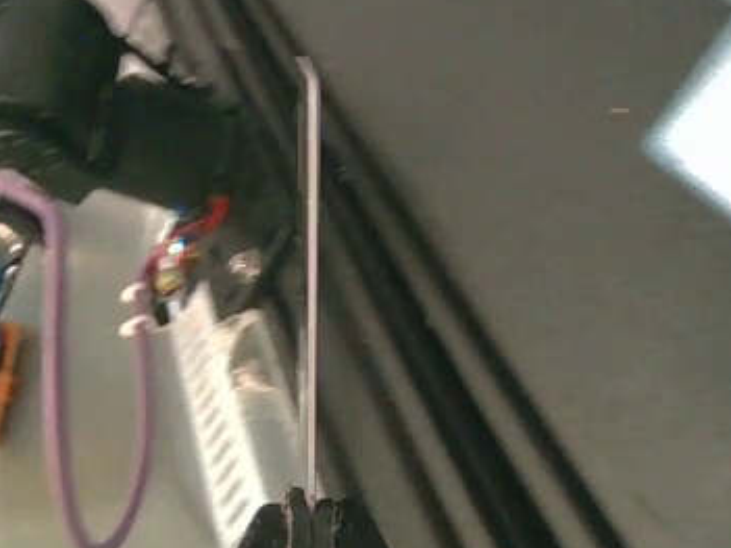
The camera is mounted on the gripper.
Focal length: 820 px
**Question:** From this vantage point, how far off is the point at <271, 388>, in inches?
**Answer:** 13.5

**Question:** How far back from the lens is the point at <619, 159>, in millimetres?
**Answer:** 235

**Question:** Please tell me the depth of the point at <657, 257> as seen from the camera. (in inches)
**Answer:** 8.5

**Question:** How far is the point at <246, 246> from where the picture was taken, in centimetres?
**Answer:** 38.3

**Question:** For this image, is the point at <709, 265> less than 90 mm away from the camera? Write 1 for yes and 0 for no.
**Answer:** 0

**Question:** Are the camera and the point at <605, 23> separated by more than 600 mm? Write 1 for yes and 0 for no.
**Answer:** 0

